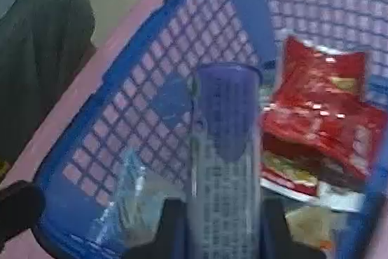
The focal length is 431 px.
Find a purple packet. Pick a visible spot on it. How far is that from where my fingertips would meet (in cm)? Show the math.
Where the fingertips would meet: pixel (225, 219), depth ~ 12.9 cm
Purple packet: pixel (223, 185), depth ~ 10.4 cm
Ahead = object depth - fingertip depth = 10.4 - 12.9 = -2.5 cm
Right of the fingertips ~ -0.1 cm
Down from the fingertips ~ -1.6 cm
Total distance = sqrt(ahead**2 + right**2 + down**2) = sqrt((-2.5)**2 + (-0.1)**2 + (-1.6)**2) = 3.0 cm
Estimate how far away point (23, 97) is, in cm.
64.8
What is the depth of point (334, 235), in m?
0.243
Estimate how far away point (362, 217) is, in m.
0.163
